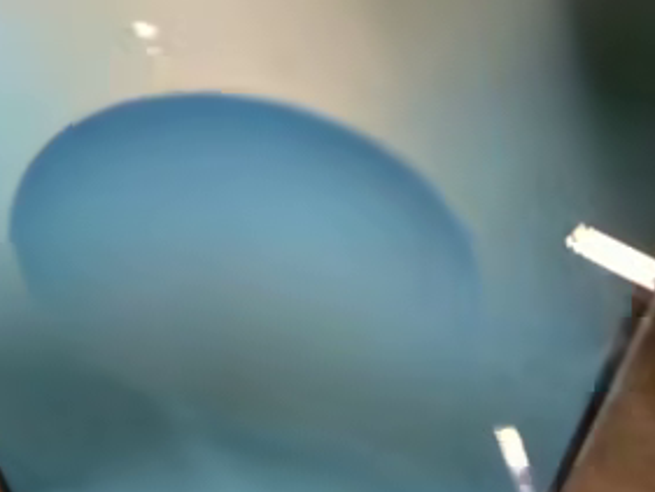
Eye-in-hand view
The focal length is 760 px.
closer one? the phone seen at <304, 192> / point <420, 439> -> The phone seen at <304, 192>
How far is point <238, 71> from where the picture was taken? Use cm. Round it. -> 6 cm
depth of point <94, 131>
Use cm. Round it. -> 7 cm
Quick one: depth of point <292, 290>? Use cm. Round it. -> 8 cm
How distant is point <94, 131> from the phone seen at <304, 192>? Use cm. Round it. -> 2 cm
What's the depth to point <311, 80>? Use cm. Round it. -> 6 cm
